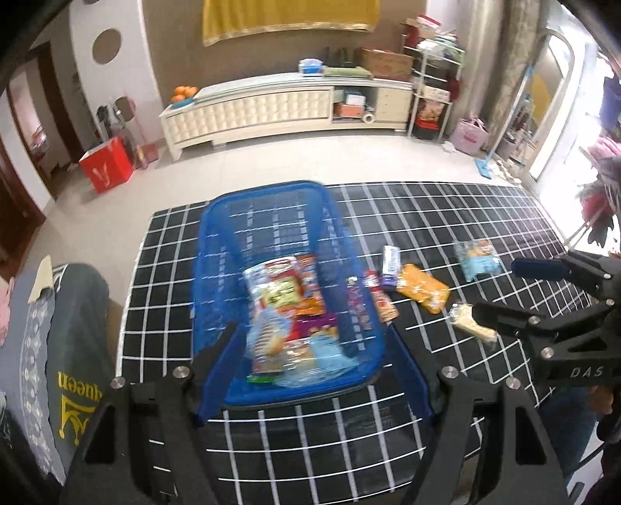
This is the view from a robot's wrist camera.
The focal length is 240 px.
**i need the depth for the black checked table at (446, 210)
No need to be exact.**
47 centimetres

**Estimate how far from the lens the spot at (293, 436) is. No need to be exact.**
24 centimetres

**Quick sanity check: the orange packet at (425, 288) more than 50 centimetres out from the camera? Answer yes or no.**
No

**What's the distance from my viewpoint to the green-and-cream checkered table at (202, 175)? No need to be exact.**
No green-and-cream checkered table in this image

